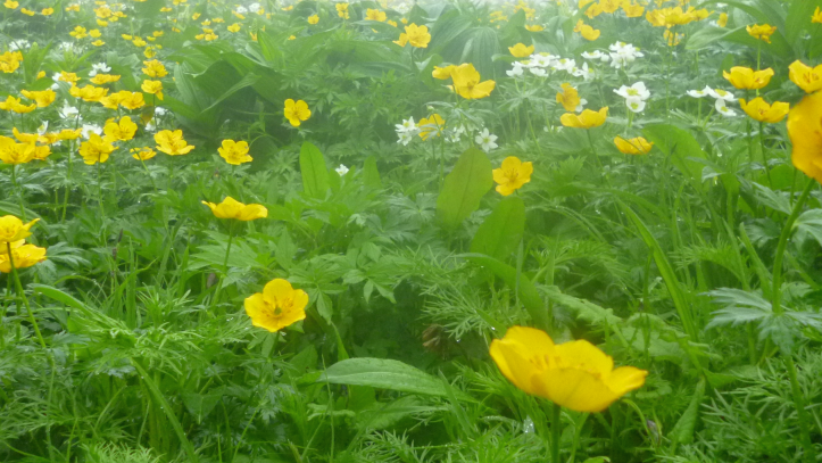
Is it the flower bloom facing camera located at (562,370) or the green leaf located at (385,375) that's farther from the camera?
green leaf
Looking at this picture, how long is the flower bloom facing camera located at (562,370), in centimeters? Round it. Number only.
4
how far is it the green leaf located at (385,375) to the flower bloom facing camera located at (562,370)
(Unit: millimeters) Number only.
165
